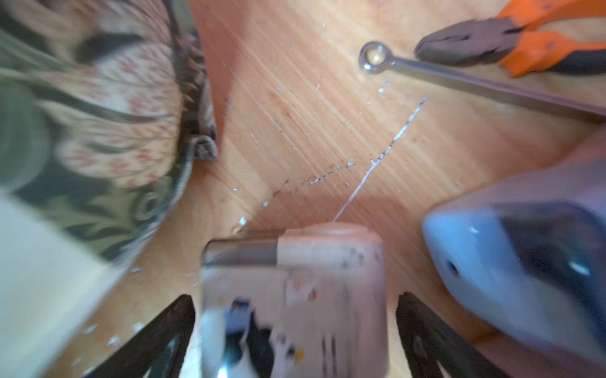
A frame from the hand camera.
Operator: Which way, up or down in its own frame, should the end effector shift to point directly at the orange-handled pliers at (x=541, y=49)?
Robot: up
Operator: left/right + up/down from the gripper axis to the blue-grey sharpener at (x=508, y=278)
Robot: right 8.5 cm, up 1.8 cm
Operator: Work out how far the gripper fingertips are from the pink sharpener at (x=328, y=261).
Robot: approx. 2.4 cm
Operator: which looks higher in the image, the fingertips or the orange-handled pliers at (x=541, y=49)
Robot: the orange-handled pliers at (x=541, y=49)
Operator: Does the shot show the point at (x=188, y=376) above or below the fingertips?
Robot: below
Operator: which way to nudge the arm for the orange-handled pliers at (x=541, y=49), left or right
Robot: right
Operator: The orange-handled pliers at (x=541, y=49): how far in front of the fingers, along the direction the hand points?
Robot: approx. 8.7 cm
